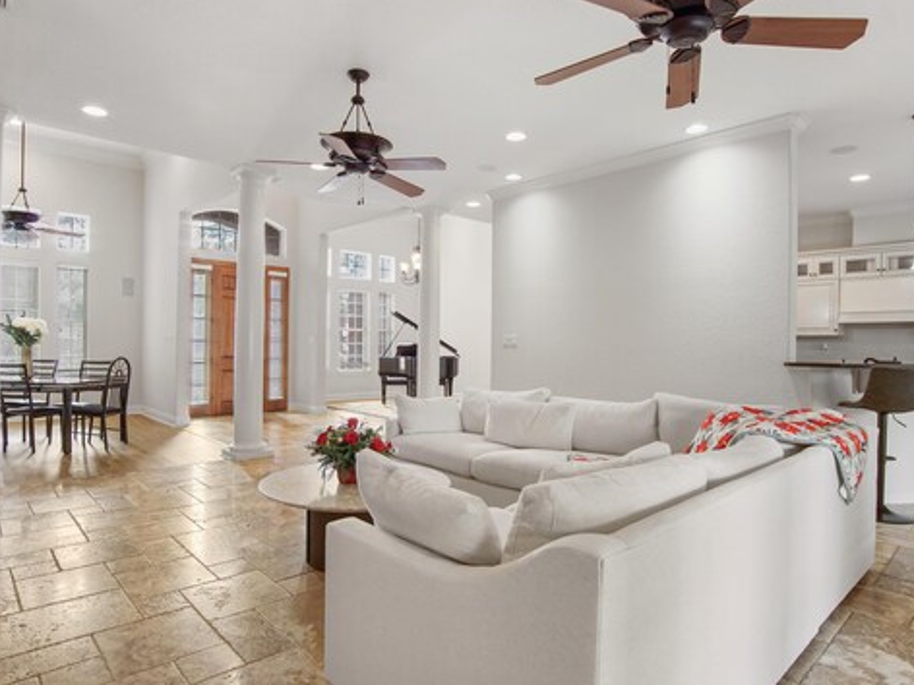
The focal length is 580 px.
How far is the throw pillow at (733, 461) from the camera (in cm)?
221.7
